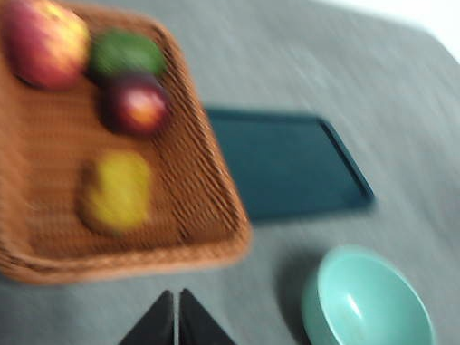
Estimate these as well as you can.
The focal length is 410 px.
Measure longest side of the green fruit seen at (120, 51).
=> 6.8 centimeters
